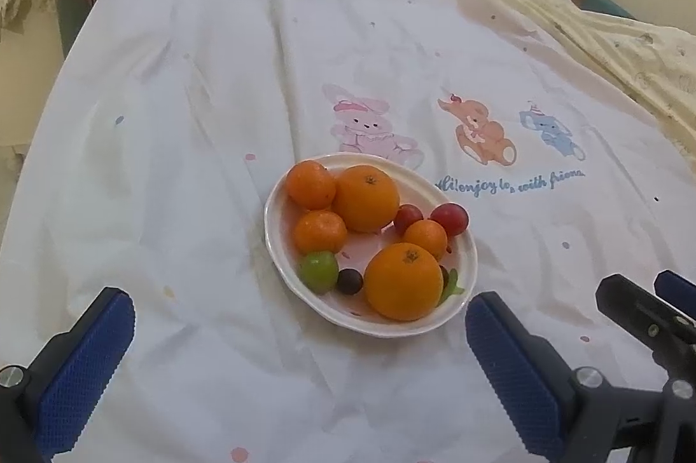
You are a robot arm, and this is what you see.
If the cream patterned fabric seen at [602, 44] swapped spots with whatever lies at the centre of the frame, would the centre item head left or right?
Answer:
Right
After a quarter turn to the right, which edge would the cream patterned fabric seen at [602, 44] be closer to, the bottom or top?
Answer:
Bottom
